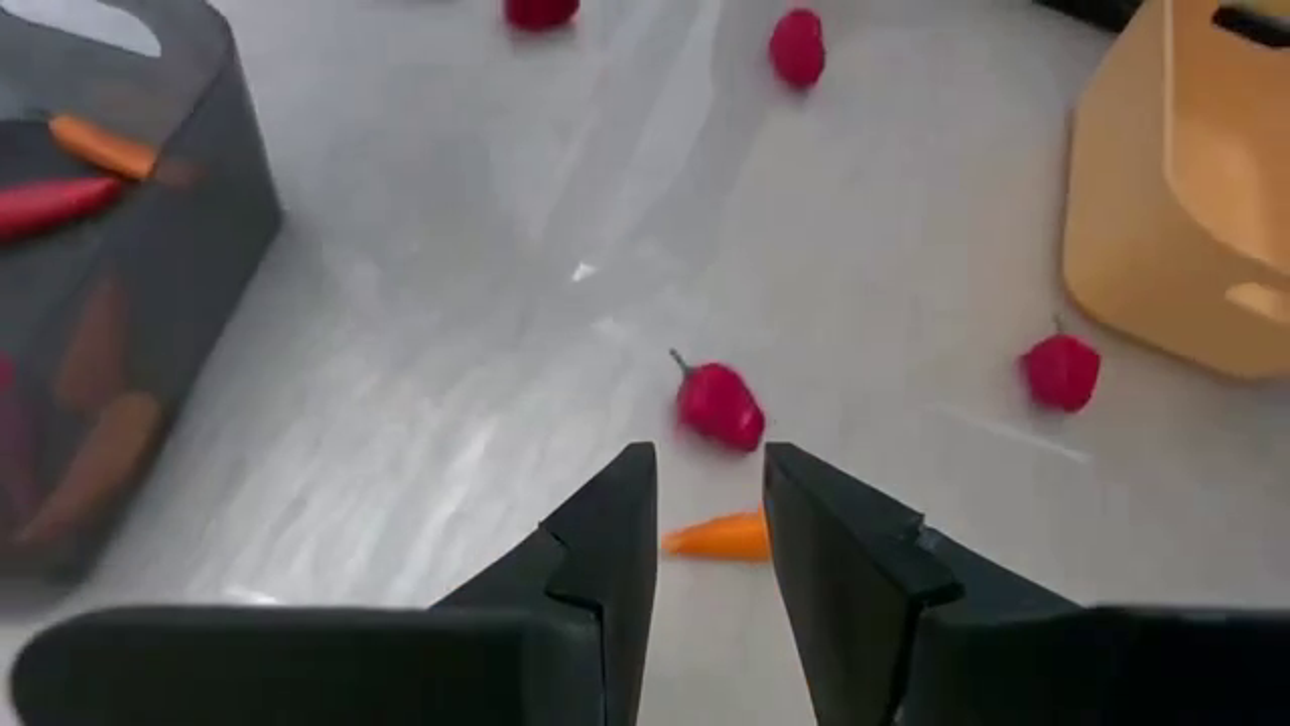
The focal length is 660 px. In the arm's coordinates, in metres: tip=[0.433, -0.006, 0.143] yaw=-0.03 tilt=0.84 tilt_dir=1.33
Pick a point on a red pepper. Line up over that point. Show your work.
Red pepper: pixel (718, 410)
Going straight down, the gripper lands at: (594, 598)
Gap right in the picture ≈ 0.042 m
Gap up in the picture ≈ 0.066 m
Picture right, in the arm's axes = (cos(yaw), sin(yaw)) = (cos(-0.03), sin(-0.03)) = (1.000, -0.030)
Picture up, in the arm's axes = (-sin(yaw), cos(yaw)) = (0.030, 1.000)
Move = gap right · picture right + gap up · picture up = 0.042 · (1.000, -0.030) + 0.066 · (0.030, 1.000) = (0.044, 0.065) m
Target = tip + move = (0.433, -0.006) + (0.044, 0.065) = (0.477, 0.059) m
Length of the move = √(0.044² + 0.065²) = 0.078 m
Lined up before moving (within 0.02 m)? 0.078 ≥ 0.02, so no
